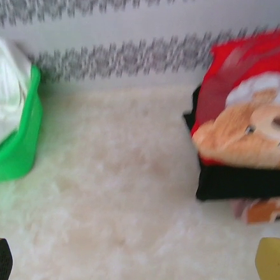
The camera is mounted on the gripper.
In the gripper's forward direction, the gap from the tips to the red teddy-bear shirt at pixel (x=247, y=122) measures 21.7 centimetres.
The black shirt at pixel (x=260, y=181) sits 25.9 centimetres from the gripper's fingertips.
With respect to the fingers, the red teddy-bear shirt at pixel (x=247, y=122) is located on the right.
